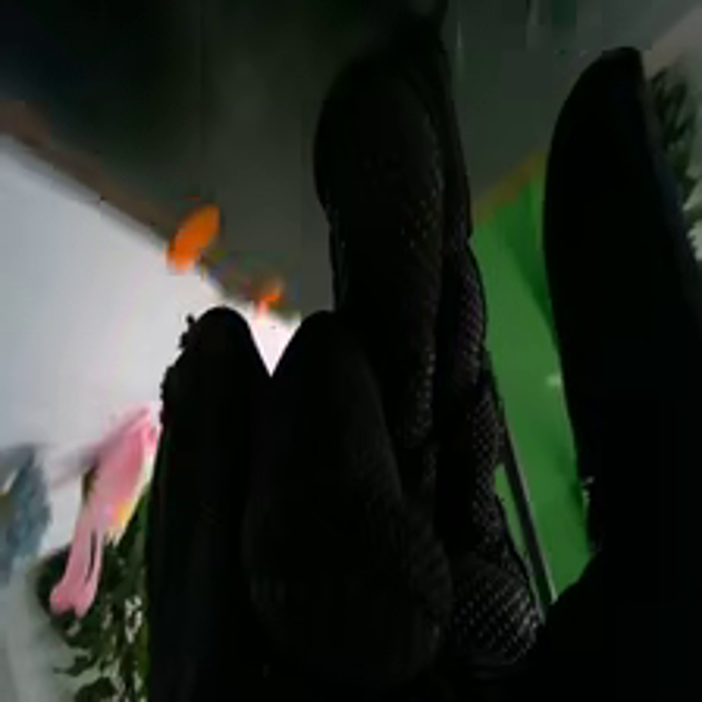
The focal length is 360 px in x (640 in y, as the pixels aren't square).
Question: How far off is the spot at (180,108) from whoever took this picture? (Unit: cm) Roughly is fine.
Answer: 8 centimeters

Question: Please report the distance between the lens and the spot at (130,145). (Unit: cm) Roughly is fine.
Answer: 8 centimeters

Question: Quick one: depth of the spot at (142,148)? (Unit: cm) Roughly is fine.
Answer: 8 centimeters

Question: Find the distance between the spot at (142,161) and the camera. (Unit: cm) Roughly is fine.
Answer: 8 centimeters

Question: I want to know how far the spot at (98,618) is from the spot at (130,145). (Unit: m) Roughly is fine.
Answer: 3.10 meters

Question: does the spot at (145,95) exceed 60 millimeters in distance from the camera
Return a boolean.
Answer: true

